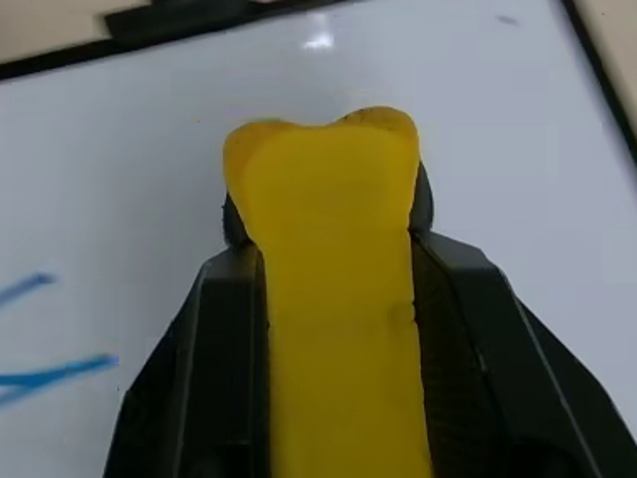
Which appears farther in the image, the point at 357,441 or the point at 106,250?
the point at 106,250

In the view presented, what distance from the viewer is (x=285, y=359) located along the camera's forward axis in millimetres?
83

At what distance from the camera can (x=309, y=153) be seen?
0.321 ft

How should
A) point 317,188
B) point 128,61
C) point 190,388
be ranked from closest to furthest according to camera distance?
point 190,388 < point 317,188 < point 128,61

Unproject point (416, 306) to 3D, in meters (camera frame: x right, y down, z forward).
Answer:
(0.013, 0.009, 0.089)

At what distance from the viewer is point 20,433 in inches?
4.56

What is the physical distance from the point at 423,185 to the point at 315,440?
1.65 inches

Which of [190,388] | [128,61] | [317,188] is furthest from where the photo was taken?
[128,61]

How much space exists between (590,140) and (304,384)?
0.081 m

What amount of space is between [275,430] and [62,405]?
0.057 m

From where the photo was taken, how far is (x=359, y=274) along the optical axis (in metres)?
0.090

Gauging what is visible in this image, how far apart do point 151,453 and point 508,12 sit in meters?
0.113

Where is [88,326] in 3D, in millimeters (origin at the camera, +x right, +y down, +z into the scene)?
(-42, 16, 120)

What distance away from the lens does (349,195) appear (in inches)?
3.75

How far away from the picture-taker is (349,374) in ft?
0.274

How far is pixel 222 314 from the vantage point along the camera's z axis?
0.075m

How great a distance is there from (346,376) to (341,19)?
0.264ft

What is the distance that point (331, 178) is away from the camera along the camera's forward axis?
0.096m

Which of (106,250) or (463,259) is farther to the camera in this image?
(106,250)

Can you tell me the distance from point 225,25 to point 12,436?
89 millimetres

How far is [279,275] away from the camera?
0.089 meters

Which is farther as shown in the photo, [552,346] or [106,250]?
[106,250]

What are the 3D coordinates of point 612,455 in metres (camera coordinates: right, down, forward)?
(0.027, 0.020, 0.065)
